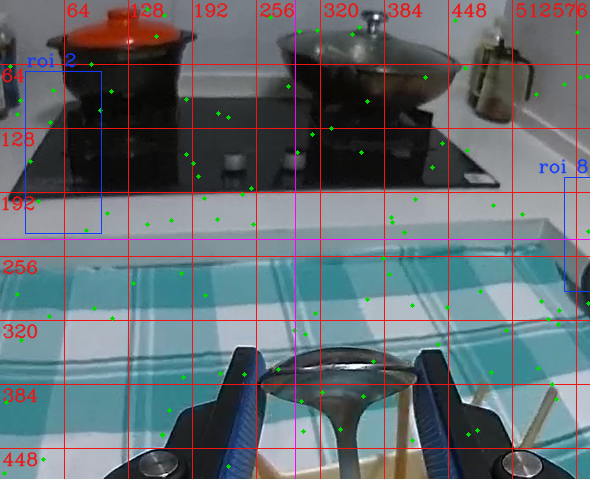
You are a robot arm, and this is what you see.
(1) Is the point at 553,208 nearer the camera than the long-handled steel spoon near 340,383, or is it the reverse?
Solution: the long-handled steel spoon near 340,383
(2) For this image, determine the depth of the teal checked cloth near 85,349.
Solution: 51.5 centimeters
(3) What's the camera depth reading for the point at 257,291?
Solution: 61.8 centimeters
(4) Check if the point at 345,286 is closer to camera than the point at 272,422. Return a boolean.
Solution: false
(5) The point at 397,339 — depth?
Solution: 56.6 centimeters
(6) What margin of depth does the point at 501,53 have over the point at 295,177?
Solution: 29.0 centimeters
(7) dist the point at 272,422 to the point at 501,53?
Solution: 95.7 centimeters
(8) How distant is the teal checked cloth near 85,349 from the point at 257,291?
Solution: 21.2 centimeters
